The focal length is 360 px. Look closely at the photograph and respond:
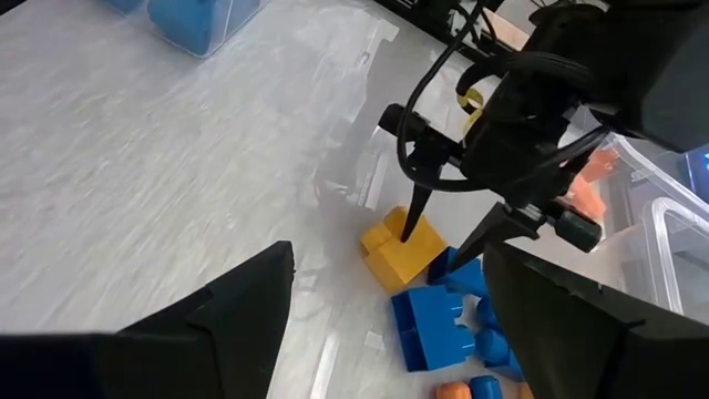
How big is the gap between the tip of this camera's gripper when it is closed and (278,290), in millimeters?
36

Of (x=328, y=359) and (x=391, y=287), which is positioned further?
(x=391, y=287)

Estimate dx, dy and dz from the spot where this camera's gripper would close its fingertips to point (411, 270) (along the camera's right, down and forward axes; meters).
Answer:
(0.039, 0.044, 0.199)

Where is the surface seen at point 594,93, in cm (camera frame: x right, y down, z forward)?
(13.2, -5.7, 19.4)

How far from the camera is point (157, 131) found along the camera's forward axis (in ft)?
1.021

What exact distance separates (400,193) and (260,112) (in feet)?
0.545

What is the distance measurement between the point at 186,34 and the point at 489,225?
33.2cm

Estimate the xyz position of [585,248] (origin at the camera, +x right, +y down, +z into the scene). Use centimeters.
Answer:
(16.9, 3.7, 26.0)

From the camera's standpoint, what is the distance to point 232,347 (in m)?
0.066

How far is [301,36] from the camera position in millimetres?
440

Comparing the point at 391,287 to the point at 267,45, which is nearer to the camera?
the point at 391,287

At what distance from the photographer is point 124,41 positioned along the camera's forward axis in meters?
0.339

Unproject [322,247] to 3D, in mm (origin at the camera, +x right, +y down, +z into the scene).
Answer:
(-27, 44, 321)

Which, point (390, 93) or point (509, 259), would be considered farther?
point (390, 93)

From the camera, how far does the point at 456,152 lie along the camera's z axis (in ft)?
0.908

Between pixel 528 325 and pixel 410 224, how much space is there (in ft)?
0.745

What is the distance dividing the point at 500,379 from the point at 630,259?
30.8 centimetres

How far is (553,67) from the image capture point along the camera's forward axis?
0.212 metres

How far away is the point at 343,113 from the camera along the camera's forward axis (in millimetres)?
406

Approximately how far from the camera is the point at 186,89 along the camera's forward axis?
13.47 inches

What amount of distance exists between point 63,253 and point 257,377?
243 millimetres

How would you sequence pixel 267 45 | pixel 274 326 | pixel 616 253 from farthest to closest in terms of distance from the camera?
pixel 616 253 > pixel 267 45 > pixel 274 326

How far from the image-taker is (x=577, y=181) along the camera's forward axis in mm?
448

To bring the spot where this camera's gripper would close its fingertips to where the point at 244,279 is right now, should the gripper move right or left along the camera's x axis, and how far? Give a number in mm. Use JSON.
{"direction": "left", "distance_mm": 34}

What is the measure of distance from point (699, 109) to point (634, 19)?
0.056 m

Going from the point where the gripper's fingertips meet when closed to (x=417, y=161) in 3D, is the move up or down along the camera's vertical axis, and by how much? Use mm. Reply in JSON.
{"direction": "up", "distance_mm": 47}

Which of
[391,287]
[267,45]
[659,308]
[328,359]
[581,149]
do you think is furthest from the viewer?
[267,45]
